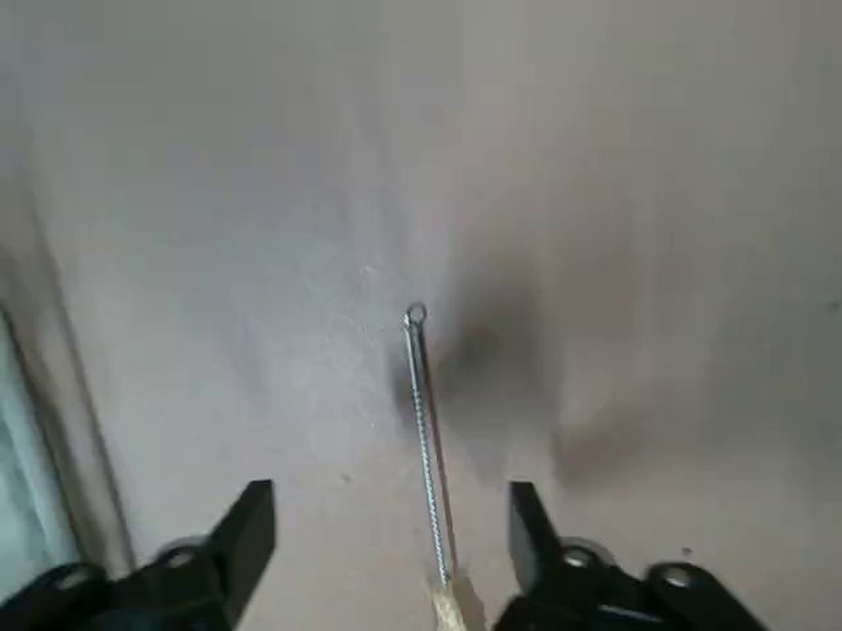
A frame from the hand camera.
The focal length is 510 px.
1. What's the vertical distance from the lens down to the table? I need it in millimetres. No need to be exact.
137 mm.
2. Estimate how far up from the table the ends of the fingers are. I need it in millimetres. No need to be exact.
20 mm.
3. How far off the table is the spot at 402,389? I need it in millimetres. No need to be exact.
0 mm.
